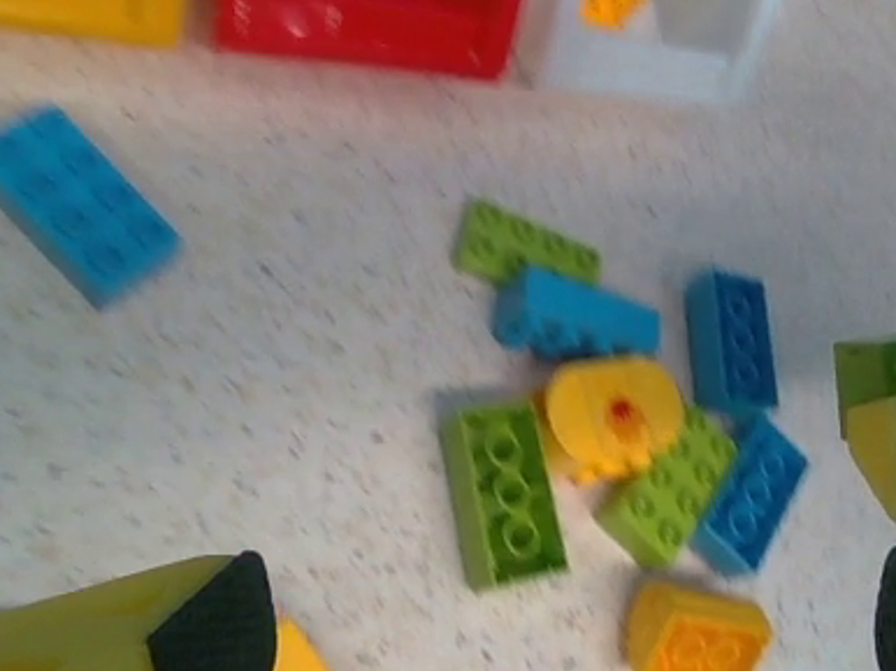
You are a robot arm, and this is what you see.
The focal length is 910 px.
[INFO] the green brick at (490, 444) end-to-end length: 62 millimetres.
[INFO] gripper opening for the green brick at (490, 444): 36 millimetres.
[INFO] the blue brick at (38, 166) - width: 34 millimetres.
